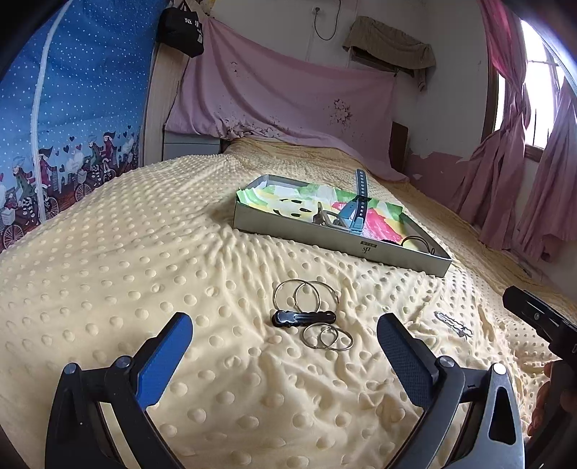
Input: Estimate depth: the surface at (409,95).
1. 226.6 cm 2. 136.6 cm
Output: 2
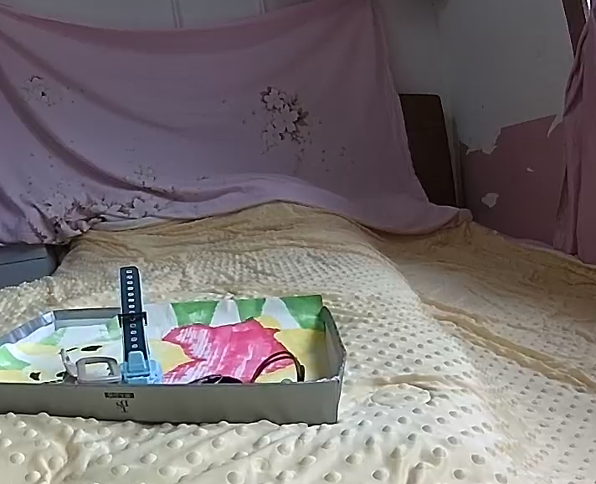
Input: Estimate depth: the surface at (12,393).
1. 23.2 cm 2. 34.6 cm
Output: 2
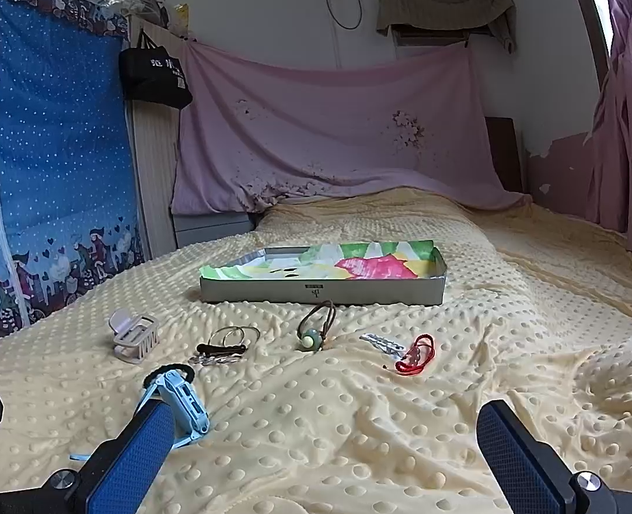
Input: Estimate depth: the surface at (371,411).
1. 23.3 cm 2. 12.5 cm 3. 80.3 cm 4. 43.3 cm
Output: 1
